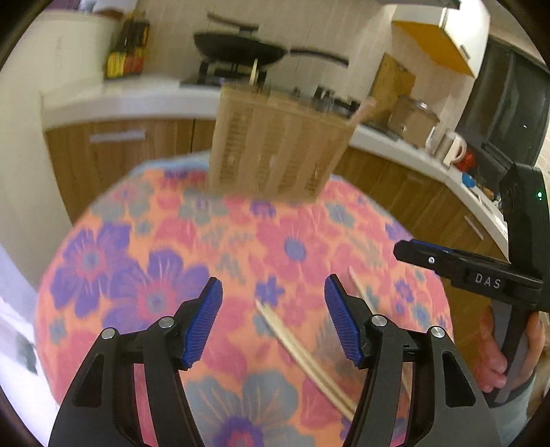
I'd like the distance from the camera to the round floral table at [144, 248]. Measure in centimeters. I'd estimate 19.9 cm.
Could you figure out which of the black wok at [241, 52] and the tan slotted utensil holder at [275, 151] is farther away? The black wok is further.
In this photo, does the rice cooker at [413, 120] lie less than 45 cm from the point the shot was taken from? no
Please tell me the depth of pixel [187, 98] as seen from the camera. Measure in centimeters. I'd say 32.8 cm.
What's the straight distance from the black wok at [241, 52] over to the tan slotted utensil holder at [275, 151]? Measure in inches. I'd say 17.4 in.
